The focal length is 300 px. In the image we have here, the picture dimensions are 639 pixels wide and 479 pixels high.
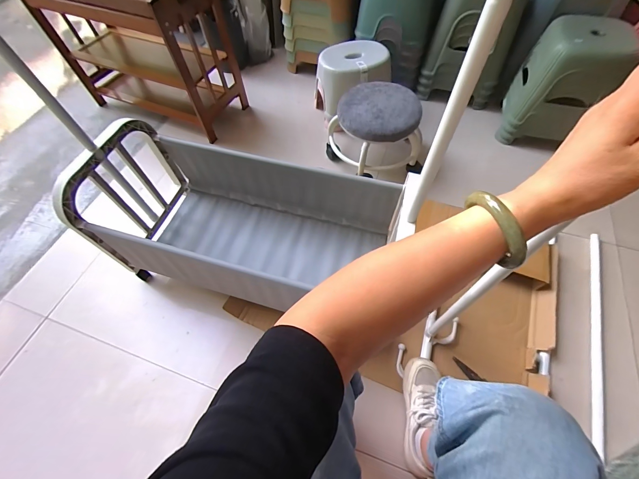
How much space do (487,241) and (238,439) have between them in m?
0.215

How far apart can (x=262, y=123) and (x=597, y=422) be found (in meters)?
1.593

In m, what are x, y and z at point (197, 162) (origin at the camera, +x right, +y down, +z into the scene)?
(-0.357, -0.227, 0.870)

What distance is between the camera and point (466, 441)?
36.2cm

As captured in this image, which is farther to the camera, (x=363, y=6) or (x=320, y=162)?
(x=320, y=162)

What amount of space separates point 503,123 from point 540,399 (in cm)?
121.9

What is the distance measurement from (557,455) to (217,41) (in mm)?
1493

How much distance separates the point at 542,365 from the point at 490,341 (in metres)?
0.126

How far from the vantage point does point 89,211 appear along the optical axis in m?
1.133

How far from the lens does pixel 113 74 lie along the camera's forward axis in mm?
1441

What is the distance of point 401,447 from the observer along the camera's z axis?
70.2cm

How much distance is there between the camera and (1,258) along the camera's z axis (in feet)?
3.096

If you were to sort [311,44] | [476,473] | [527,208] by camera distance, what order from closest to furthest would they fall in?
1. [527,208]
2. [476,473]
3. [311,44]

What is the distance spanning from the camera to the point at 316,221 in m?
0.948

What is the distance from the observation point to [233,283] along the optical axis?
729mm

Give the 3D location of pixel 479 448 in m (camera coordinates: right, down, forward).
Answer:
(0.183, 0.239, 0.338)

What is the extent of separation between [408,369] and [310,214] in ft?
1.684

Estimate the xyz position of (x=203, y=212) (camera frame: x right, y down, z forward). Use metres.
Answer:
(-0.381, -0.090, 0.973)

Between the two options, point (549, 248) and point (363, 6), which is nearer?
point (549, 248)

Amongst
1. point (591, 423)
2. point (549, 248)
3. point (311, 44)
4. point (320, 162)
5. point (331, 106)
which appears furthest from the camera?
point (320, 162)

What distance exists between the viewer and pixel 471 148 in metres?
1.324

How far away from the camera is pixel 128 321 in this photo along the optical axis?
32.88 inches

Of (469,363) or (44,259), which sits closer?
(469,363)
